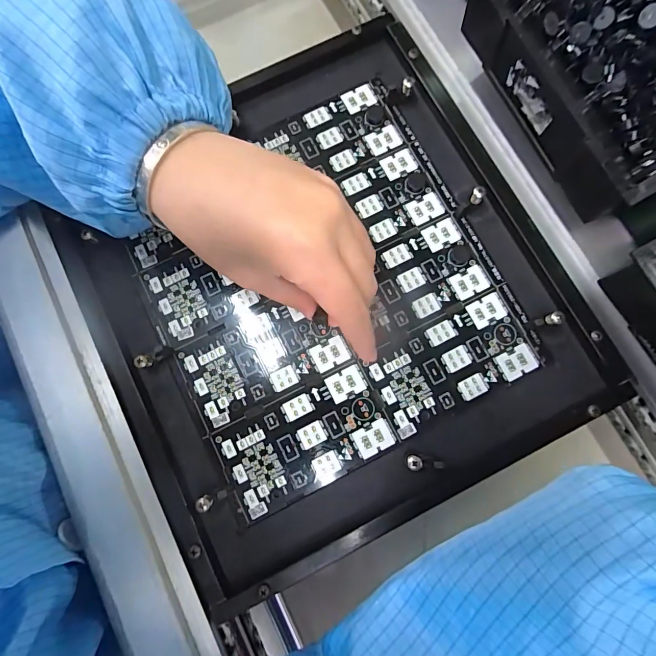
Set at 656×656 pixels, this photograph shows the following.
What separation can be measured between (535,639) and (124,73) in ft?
0.829

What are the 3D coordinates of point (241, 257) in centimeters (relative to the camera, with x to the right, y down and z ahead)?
(-3.9, -3.2, 17.6)

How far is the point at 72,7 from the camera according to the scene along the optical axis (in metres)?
0.143

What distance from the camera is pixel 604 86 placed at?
229 millimetres

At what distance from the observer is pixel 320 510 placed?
0.226 metres

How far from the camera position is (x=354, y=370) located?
0.238 meters

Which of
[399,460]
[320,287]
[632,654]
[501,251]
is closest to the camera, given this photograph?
[632,654]

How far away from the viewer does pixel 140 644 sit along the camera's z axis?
206mm

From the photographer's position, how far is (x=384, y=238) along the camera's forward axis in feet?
0.835

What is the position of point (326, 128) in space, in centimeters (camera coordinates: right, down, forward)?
(-0.1, -13.8, 26.9)

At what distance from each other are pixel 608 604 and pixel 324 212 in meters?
0.160

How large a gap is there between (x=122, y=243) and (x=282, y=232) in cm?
14.9

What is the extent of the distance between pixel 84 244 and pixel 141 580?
0.669 feet

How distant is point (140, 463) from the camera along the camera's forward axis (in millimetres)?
230

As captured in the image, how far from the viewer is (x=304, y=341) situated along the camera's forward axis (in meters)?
0.242

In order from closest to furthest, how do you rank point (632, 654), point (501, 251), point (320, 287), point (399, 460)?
point (632, 654) → point (320, 287) → point (399, 460) → point (501, 251)

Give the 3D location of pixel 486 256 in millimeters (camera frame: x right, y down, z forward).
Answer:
(102, -46, 251)

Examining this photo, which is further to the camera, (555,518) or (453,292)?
(453,292)

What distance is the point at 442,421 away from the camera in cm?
23.2

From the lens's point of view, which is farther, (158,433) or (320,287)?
(158,433)

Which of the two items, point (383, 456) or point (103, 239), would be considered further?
point (103, 239)

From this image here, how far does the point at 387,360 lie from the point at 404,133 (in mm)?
156

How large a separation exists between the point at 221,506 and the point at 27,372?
14.1cm
